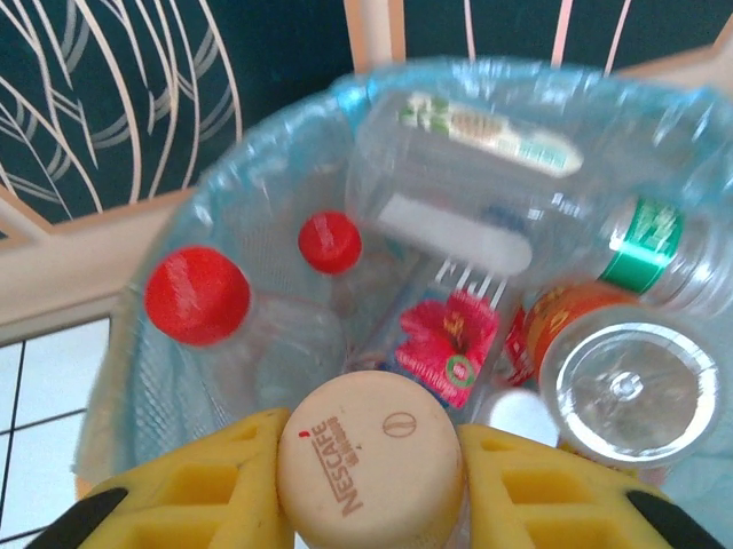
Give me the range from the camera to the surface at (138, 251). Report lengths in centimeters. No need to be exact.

48 centimeters.

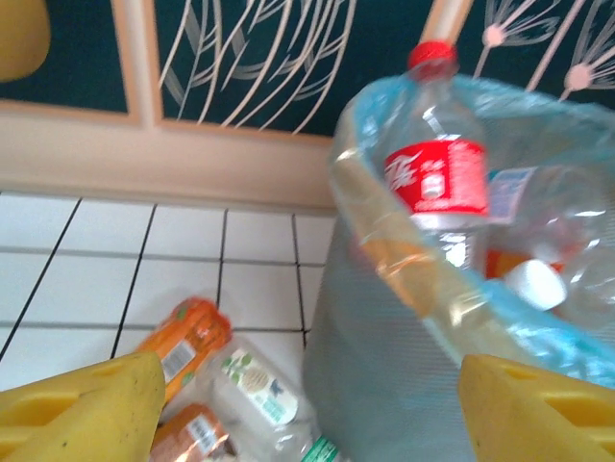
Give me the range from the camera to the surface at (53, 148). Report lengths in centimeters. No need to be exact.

51 centimeters.

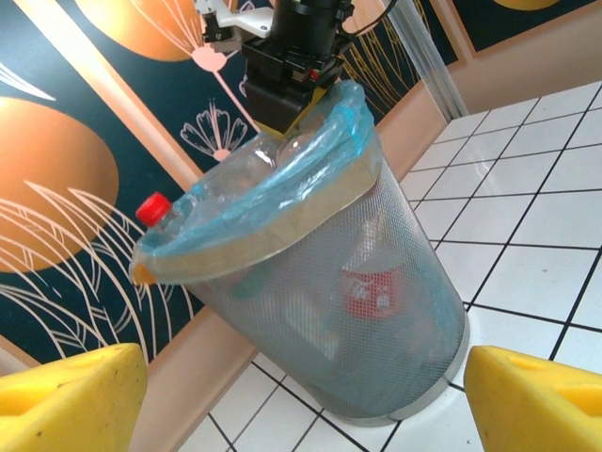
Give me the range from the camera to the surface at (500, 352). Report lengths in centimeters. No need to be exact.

8 centimeters.

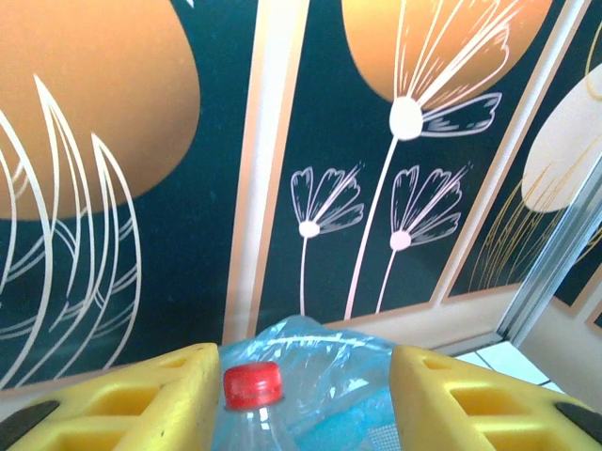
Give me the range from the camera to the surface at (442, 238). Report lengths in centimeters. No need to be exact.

54 centimeters.

